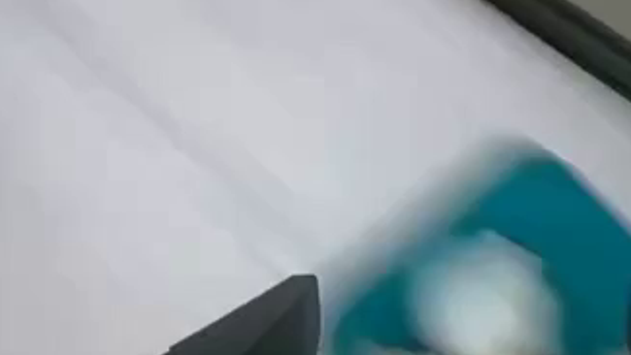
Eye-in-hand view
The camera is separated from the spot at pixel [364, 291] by 29.1 centimeters.
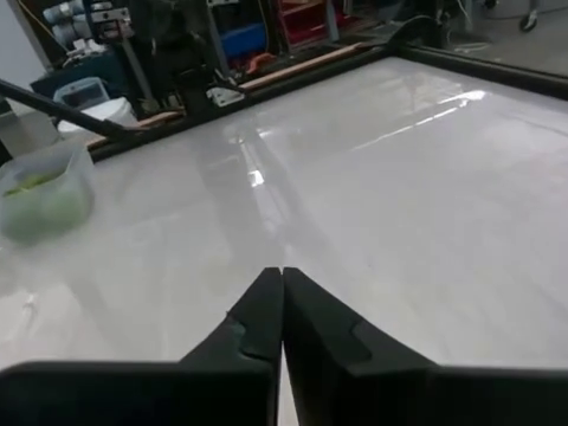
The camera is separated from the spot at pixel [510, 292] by 24.1 centimeters.
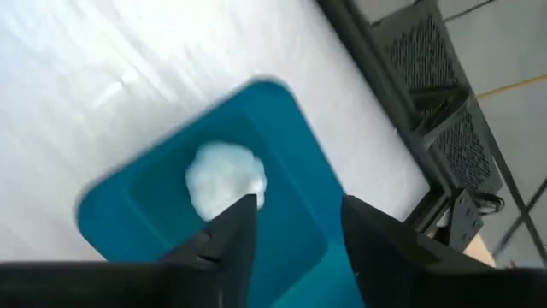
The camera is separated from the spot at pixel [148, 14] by 18.0 centimeters.
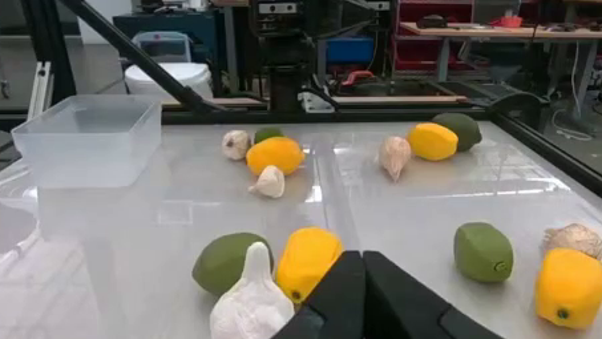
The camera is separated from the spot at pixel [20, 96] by 313.9 centimeters.
